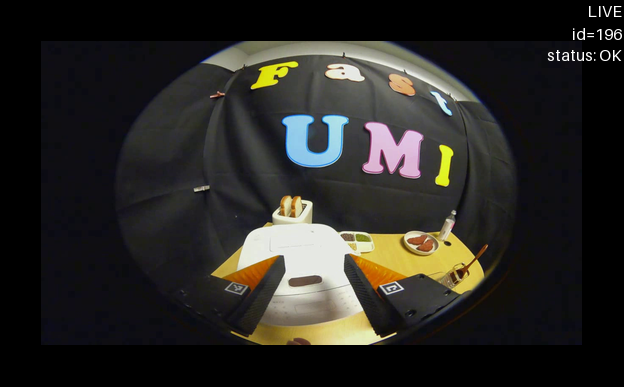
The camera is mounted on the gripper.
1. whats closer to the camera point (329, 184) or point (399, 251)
Point (399, 251) is closer to the camera.
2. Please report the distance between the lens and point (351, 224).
68.7 cm.
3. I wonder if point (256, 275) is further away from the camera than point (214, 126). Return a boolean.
False
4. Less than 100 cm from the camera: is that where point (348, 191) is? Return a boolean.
True
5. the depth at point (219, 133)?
Point (219, 133) sits about 57.8 cm away.
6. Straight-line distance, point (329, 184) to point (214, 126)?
That's roughly 80.3 cm.
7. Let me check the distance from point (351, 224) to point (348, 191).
roughly 20.4 cm
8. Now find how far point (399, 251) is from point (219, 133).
~115.7 cm
